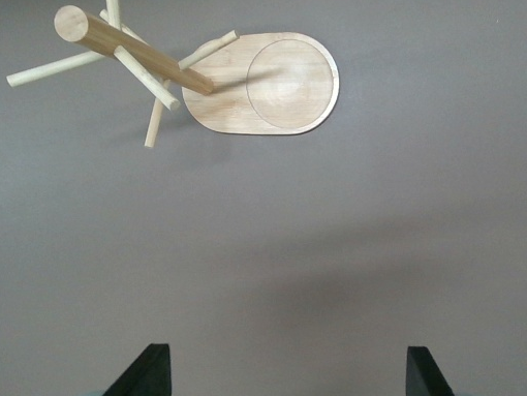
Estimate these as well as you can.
how far left or right do the fingers have to go to be in line with the thin round dowel at pixel 122,55
(Unit: mm) A rough figure will do.
Answer:
Left by 141 mm
What vertical correction in the tool frame aligns the tool tip with the thin round dowel at pixel 122,55, in mm? A rough figure will do.
Answer:
Up by 163 mm
How far in front of the tool tip does the thin round dowel at pixel 122,55 sit along the tool axis, ignoring sideways offset, in mm? A rough figure will do.
Answer:
161 mm
